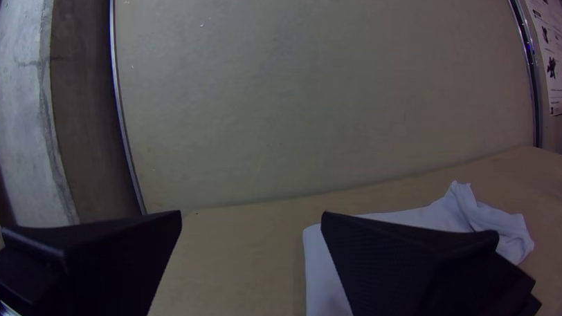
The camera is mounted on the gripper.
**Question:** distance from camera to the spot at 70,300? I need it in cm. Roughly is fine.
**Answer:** 3 cm

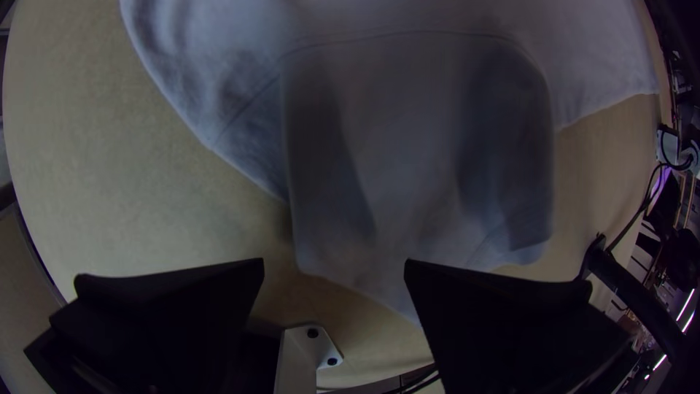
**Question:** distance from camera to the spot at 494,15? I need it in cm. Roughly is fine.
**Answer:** 9 cm

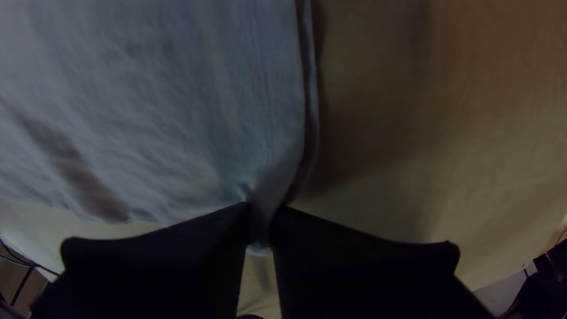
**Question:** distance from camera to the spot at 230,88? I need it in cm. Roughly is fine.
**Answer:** 9 cm

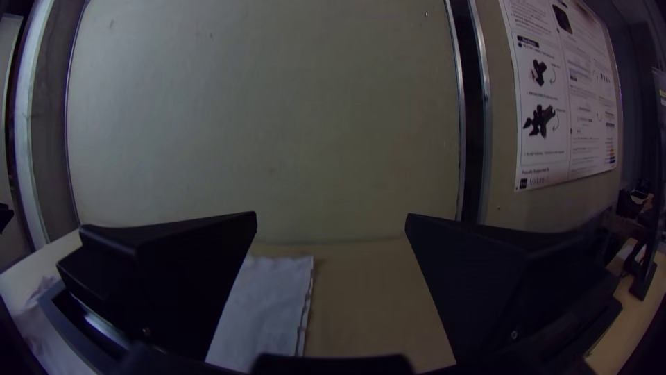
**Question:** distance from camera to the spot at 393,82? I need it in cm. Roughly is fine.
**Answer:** 55 cm

